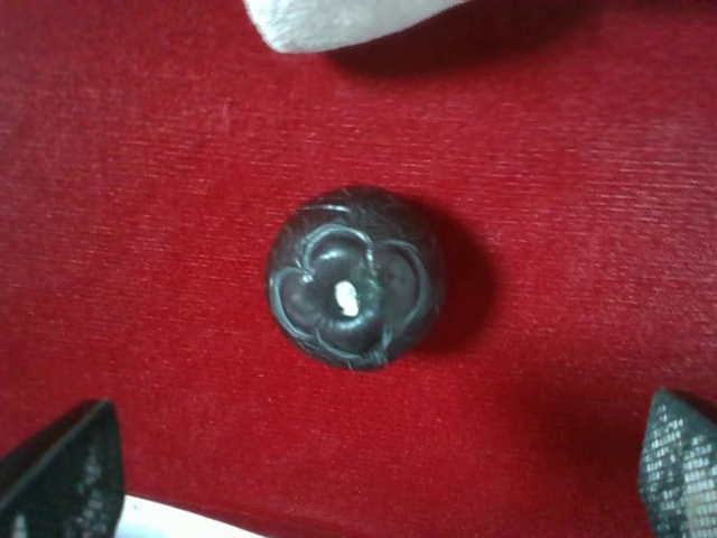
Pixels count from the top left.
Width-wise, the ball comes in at 5.6 centimetres.
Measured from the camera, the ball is 20.5 centimetres away.
